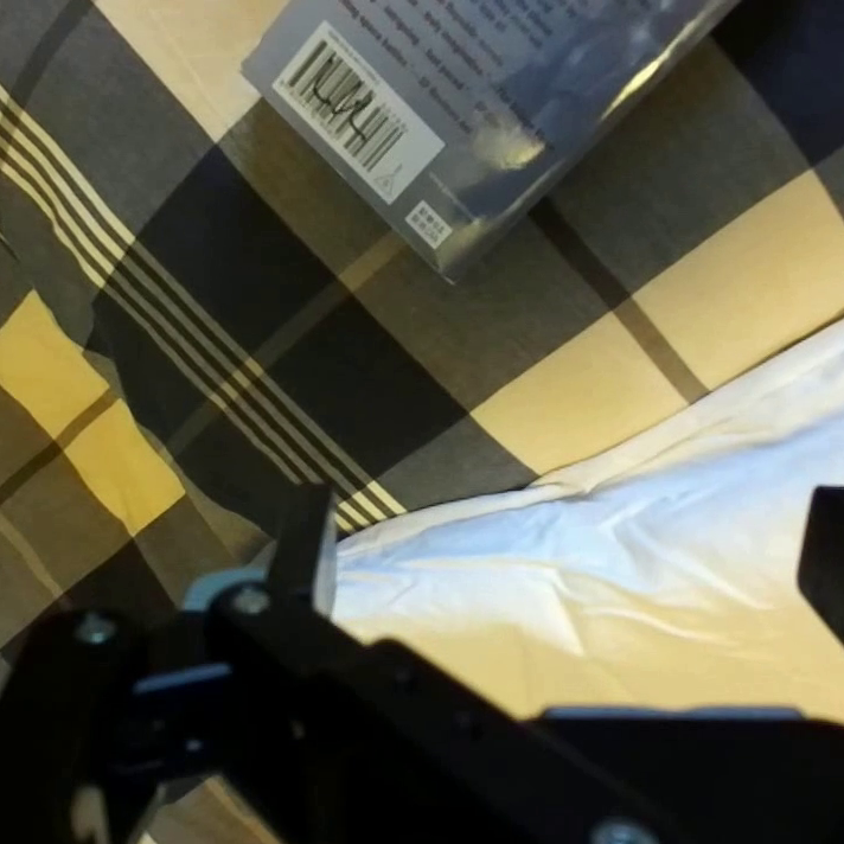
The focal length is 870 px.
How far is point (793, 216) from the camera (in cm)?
31.1
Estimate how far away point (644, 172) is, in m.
0.311
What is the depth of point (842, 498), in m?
0.149
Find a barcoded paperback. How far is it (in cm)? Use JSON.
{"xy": [448, 96], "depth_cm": 29.3}
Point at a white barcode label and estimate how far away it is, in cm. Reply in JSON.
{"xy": [332, 87], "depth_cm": 29.8}
